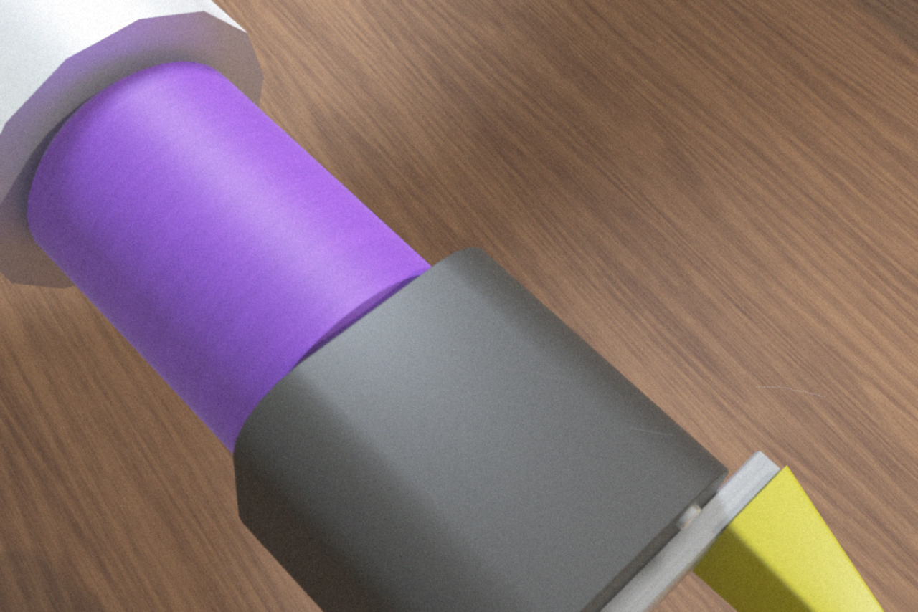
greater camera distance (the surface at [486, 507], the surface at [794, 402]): the surface at [794, 402]
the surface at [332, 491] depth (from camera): 19.8 cm
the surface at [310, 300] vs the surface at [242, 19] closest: the surface at [310, 300]
